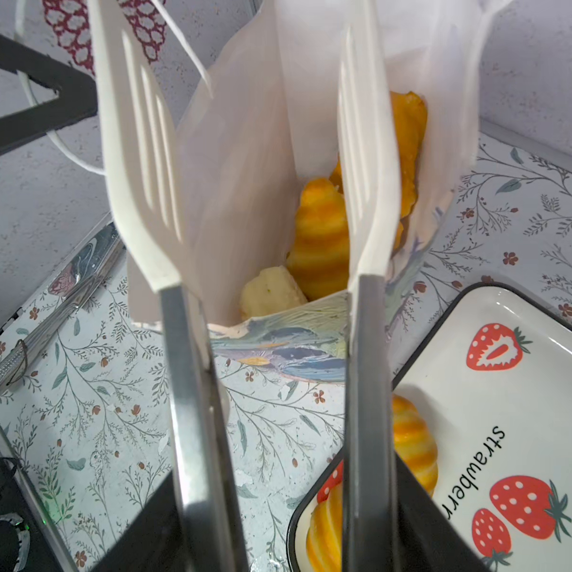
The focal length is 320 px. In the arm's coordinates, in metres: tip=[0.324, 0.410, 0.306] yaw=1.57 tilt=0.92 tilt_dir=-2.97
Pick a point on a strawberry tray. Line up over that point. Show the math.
Strawberry tray: at (569, 377)
Going straight down, the gripper lands at: (344, 442)
Offset right in the picture ≈ 0.230 m
Offset up in the picture ≈ 0.053 m
Picture right, in the arm's axes = (cos(yaw), sin(yaw)) = (cos(1.57), sin(1.57)) = (0.001, 1.000)
Picture up, in the arm's axes = (-sin(yaw), cos(yaw)) = (-1.000, 0.001)
Move = offset right * picture right + offset up * picture up = 0.230 * (0.001, 1.000) + 0.053 * (-1.000, 0.001) = (-0.053, 0.230) m
Target = tip + move = (0.324, 0.410) + (-0.053, 0.230) = (0.271, 0.640) m
Length of the move = sqrt((-0.053)^2 + 0.230^2) = 0.236 m
Lined up already (within 0.02 m)? 0.236 >= 0.02, so no
